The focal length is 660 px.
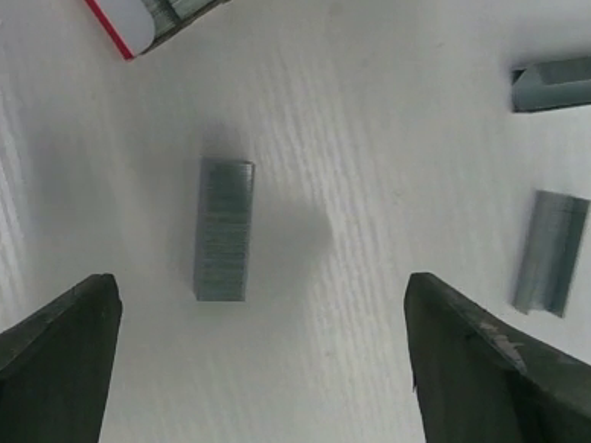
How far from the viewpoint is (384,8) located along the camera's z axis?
0.173 meters

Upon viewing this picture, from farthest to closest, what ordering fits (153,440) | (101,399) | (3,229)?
(153,440)
(3,229)
(101,399)

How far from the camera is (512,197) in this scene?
0.194 m

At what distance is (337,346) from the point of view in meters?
0.188

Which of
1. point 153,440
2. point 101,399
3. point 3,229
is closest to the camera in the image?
point 101,399

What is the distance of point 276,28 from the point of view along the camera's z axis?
16.7 cm

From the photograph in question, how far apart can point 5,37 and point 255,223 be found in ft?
0.251

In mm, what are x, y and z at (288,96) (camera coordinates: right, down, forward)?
(-2, -33, 171)

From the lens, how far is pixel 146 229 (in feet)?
0.553

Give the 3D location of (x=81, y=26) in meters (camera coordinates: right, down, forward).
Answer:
(-0.052, -0.047, 0.155)

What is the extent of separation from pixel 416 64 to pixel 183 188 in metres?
0.071

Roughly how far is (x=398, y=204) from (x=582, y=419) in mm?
116

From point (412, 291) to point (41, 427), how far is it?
80 millimetres

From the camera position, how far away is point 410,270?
0.622ft

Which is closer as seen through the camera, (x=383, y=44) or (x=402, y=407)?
(x=383, y=44)

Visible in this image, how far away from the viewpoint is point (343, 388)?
19.1 centimetres

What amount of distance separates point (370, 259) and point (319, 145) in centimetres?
3.6

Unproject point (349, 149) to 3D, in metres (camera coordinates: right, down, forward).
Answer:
(0.014, -0.019, 0.178)

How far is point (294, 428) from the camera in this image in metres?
0.190

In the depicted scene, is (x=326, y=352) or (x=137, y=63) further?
(x=326, y=352)

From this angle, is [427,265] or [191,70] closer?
[191,70]

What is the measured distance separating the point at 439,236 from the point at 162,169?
8.1 cm

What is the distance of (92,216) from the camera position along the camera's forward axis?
0.164 m
